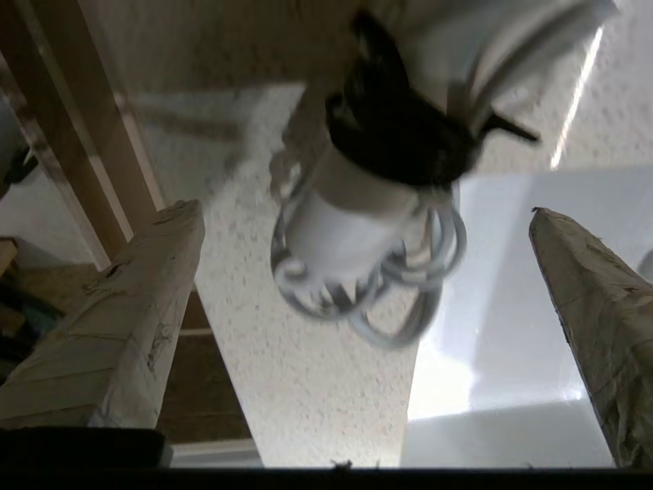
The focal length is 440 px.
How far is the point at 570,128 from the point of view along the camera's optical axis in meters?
0.19

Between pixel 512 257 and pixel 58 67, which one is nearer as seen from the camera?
pixel 512 257

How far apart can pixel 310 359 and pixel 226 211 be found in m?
0.13

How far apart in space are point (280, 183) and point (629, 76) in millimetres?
150

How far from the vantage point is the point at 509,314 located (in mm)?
467

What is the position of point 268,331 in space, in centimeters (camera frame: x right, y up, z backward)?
(-3.6, -5.3, -27.1)

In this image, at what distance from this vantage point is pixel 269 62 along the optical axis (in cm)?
16.7

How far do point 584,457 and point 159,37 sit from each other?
61.1 cm

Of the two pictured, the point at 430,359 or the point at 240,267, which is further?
the point at 430,359

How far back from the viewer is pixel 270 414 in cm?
34.2

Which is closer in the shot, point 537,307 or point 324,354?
point 324,354

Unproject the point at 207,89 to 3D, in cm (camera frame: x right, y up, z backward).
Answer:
(-4.6, 6.0, -17.3)

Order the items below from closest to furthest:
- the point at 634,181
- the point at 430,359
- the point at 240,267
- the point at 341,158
the point at 341,158 < the point at 240,267 < the point at 634,181 < the point at 430,359

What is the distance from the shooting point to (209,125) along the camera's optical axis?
0.18 meters

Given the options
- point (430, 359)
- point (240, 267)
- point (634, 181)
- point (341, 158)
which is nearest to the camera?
point (341, 158)

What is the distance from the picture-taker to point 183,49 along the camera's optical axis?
6.42 inches

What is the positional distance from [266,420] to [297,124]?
0.25 meters

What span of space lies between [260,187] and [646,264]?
16.44 inches

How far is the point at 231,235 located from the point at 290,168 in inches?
1.92

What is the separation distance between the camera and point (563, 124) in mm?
189

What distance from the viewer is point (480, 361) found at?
513mm

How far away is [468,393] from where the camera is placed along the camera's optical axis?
1.800 feet

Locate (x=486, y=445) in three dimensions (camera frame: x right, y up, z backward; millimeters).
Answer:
(196, -246, -539)
